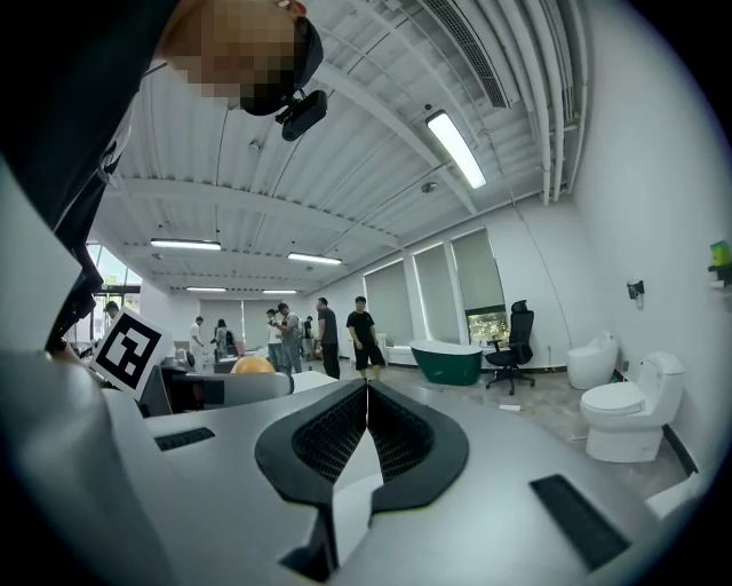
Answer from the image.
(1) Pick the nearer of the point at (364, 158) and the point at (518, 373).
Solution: The point at (364, 158)
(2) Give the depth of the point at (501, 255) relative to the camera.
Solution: 2.39 metres
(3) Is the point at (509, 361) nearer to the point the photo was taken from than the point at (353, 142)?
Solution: No
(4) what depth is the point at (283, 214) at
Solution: 2.08 metres
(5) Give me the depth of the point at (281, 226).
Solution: 2.65 metres
